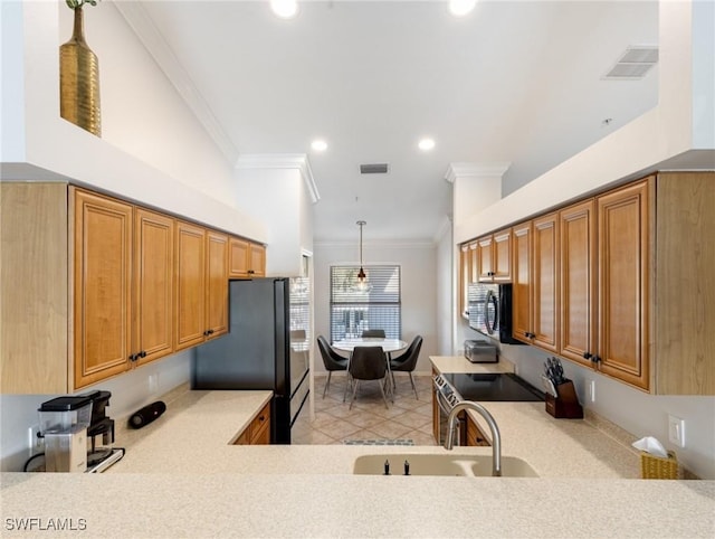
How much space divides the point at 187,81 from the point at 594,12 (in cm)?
244

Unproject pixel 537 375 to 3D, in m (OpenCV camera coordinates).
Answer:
(1.42, 0.83, 2.72)

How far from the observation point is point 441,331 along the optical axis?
19.8ft

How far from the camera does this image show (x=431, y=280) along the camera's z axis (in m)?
6.55

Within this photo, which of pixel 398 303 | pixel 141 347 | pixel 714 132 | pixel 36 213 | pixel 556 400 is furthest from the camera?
pixel 398 303

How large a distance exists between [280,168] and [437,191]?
1982 millimetres

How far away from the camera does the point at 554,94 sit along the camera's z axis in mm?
2434

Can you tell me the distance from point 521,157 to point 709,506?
2992mm

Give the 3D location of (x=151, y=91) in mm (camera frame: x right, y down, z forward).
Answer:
(-1227, -1060, 2051)

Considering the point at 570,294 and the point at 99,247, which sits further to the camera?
the point at 570,294

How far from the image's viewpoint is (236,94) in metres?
2.49

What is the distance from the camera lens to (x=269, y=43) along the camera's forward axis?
6.69 feet

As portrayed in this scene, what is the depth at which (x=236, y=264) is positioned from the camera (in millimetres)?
2703

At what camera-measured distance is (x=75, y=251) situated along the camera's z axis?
1.21 meters

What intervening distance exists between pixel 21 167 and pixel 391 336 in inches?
236

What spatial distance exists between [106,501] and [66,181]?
1.05 m

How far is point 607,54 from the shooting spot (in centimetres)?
205

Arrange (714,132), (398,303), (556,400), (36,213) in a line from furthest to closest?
(398,303) > (556,400) > (36,213) > (714,132)

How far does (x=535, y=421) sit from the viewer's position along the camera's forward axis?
2.07 m

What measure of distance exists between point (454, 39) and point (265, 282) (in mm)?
2000

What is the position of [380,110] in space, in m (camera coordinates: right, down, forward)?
(0.18, -1.24, 2.69)
